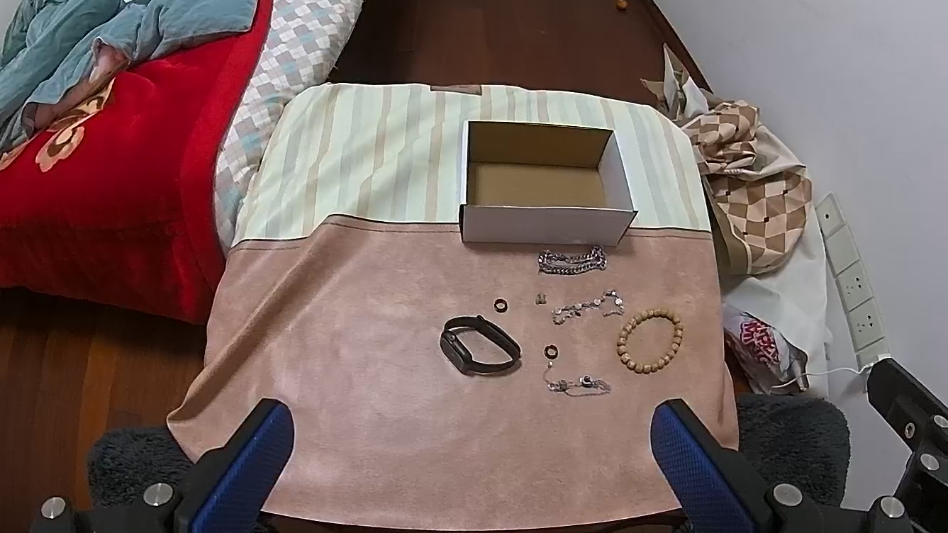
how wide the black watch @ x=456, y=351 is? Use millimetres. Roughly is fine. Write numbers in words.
seventy-five millimetres
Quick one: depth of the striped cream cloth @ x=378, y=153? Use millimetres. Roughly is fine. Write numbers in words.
five hundred twenty-five millimetres
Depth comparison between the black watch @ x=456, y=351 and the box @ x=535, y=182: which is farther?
the box
